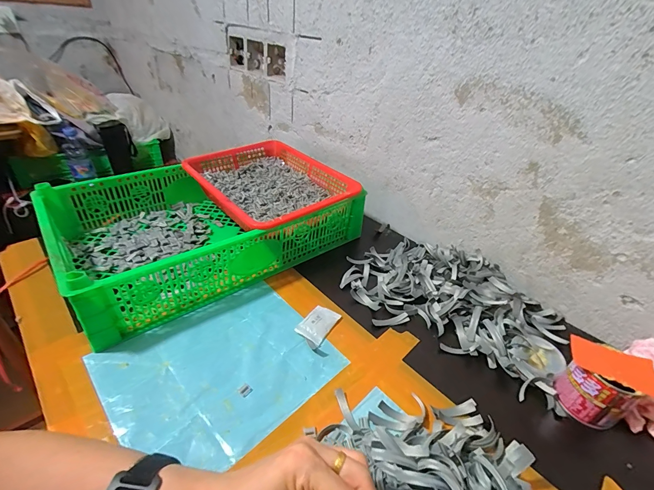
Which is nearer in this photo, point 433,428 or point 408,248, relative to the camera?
point 433,428

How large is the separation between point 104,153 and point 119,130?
12.0 centimetres

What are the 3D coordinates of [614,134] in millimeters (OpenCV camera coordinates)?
(350, -135, 403)

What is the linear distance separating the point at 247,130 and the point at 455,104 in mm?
670

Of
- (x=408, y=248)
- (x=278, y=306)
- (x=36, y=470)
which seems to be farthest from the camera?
(x=408, y=248)

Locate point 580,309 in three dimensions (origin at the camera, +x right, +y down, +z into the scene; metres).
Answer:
(0.383, 0.097, 0.500)

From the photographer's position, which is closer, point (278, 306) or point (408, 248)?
point (278, 306)

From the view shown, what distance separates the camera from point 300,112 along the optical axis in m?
0.786

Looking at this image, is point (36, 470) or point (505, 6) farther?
point (505, 6)

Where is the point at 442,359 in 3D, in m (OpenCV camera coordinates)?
(0.154, 0.153, 0.443)

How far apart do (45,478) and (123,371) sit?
0.145m

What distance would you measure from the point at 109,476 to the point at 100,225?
1.524 feet

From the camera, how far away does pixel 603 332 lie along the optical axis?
48.7 centimetres

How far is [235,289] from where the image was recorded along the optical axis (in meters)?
0.519

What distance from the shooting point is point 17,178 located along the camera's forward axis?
1.150m

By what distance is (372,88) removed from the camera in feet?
2.042

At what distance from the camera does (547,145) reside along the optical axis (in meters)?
0.456

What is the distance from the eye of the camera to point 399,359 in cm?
43.6

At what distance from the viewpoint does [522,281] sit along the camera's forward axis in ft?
1.792

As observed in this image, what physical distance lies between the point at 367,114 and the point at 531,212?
347mm

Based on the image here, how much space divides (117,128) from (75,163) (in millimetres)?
193

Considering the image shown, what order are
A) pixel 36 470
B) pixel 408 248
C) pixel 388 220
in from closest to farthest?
pixel 36 470, pixel 408 248, pixel 388 220

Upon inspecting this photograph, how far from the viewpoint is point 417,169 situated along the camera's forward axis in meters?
0.612
